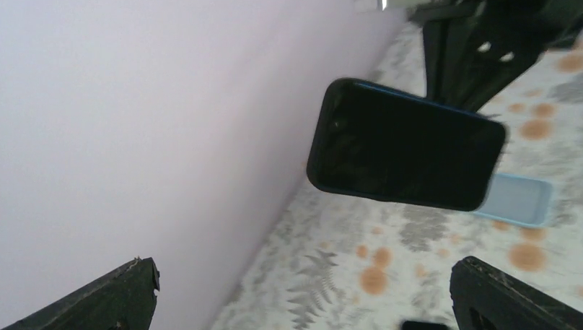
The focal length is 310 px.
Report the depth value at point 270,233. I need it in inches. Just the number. 27.6
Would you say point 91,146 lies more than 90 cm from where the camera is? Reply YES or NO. NO
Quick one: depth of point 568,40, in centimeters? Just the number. 18.3
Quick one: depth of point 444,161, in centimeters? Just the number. 22.1
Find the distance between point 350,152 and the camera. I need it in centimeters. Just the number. 19.9
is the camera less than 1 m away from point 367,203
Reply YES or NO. YES
